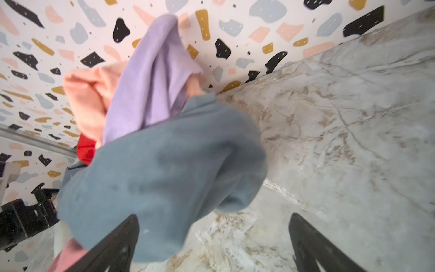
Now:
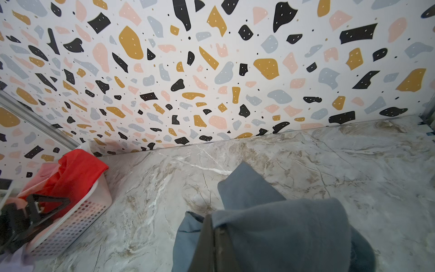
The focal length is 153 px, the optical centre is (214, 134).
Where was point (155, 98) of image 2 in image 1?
[101, 60]
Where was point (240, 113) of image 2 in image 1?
[218, 55]
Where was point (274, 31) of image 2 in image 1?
out of view
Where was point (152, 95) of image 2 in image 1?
[94, 56]
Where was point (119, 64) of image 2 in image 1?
[25, 15]
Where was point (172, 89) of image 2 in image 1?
[115, 39]
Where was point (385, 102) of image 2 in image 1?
out of view
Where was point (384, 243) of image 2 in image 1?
out of view
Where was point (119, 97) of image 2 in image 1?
[58, 71]
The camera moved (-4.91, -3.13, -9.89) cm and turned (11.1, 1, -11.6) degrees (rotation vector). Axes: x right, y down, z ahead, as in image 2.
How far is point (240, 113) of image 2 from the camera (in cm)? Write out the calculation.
Match in image 1: (218, 55)
Lens distortion: small, but non-square pixels can throw off triangulation
Depth ≈ 45.0 cm
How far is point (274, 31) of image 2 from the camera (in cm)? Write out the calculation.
Match in image 1: out of view, so can't triangulate
Depth ≈ 29.6 cm
